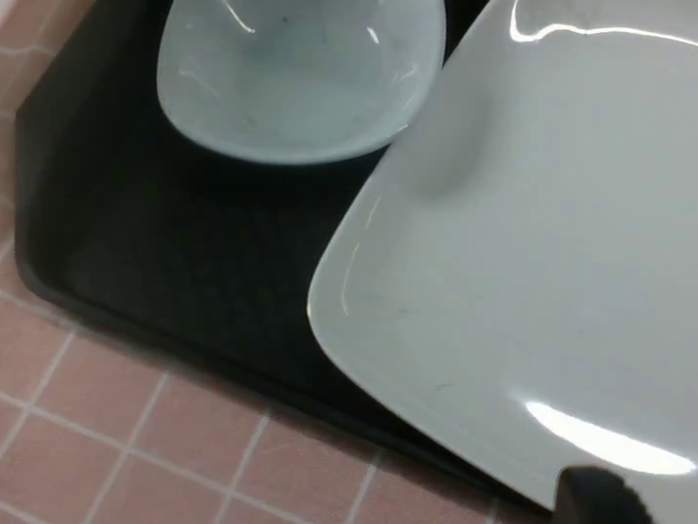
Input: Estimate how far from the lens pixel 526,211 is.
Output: Approx. 375 mm
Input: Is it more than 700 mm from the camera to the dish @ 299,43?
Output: No
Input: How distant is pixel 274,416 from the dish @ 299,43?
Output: Approx. 184 mm
